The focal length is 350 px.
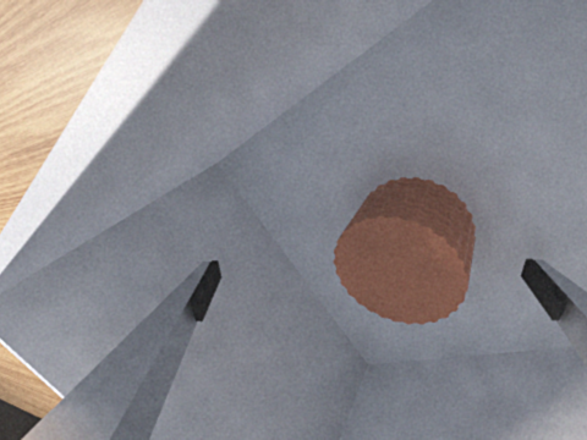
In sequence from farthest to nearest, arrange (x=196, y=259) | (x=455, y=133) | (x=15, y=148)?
(x=15, y=148) > (x=196, y=259) > (x=455, y=133)

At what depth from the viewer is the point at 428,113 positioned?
0.09 m

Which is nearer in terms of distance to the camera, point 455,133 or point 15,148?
point 455,133

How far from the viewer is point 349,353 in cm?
15.9

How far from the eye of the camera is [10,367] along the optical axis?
1.994ft

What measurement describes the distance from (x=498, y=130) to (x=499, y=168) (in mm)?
11

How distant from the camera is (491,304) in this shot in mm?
115

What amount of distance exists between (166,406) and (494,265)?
10.7 centimetres

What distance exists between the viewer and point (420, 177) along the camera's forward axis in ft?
0.34

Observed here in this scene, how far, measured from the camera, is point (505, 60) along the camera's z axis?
0.08 meters

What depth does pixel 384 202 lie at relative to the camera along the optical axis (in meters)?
0.10

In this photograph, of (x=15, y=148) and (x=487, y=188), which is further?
(x=15, y=148)

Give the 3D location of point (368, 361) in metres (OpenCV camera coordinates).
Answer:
(0.036, 0.067, 0.164)

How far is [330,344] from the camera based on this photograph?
0.502 feet

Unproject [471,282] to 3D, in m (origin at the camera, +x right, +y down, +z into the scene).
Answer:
(0.061, 0.022, 0.114)

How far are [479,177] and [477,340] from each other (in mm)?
67

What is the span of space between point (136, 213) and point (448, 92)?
0.322 ft
